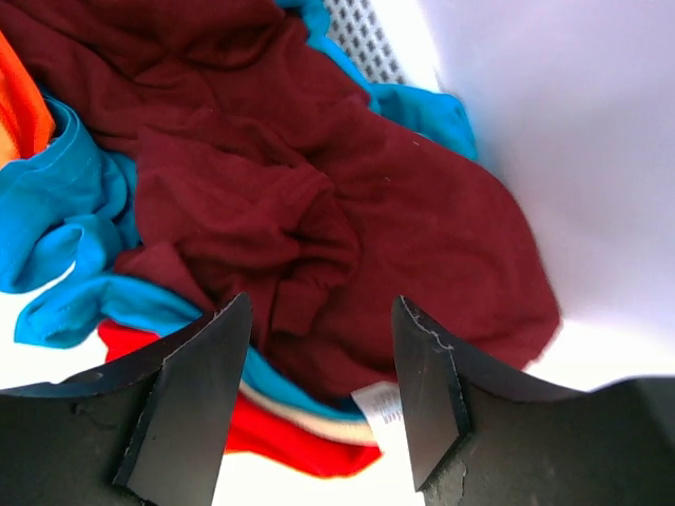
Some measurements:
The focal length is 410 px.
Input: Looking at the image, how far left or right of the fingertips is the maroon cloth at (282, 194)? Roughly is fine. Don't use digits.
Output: two centimetres to the left
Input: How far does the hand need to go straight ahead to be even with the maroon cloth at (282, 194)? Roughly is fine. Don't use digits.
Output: six centimetres
